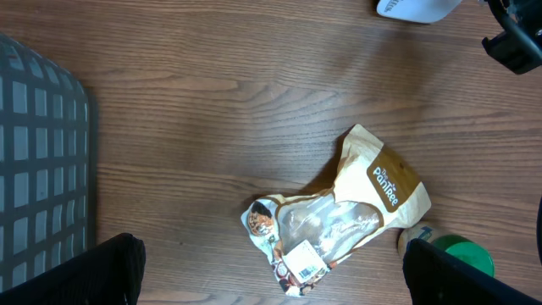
From the wrist camera, does the green-lidded jar show up left or right of the gripper? Return JSON. -> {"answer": "right"}
From the wrist camera, does the grey basket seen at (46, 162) show up left or right of the gripper? Return JSON. -> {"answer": "left"}
What is the depth gap between the gripper fingertips and the grey basket, along the approach direction only, in centimetres? Return JSON. -> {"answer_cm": 13.8}
How far must I push the gripper forward so the fingertips line up with the green-lidded jar, in centimetres? Return JSON. -> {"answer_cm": 14.9}
